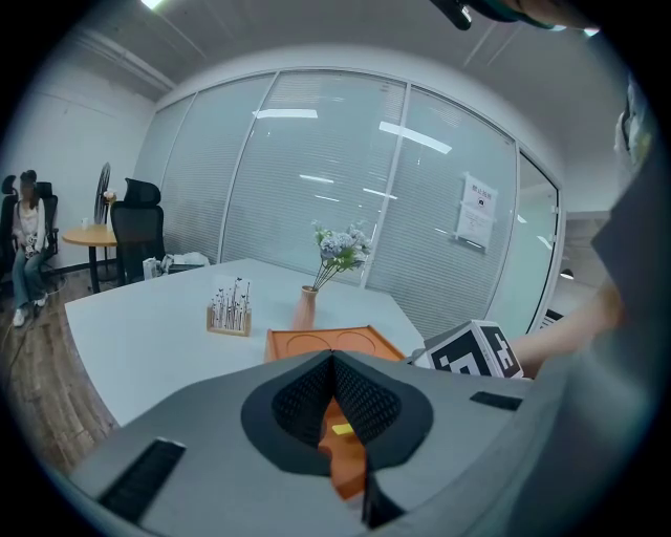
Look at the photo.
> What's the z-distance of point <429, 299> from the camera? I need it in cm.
Approximately 103 centimeters.
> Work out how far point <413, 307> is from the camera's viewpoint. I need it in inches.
Approximately 41 inches.
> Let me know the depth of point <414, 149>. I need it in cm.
Approximately 88 centimeters.
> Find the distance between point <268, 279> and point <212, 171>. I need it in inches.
Approximately 46 inches.
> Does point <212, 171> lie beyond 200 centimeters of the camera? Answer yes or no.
No.
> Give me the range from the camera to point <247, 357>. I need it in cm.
Approximately 28 centimeters.
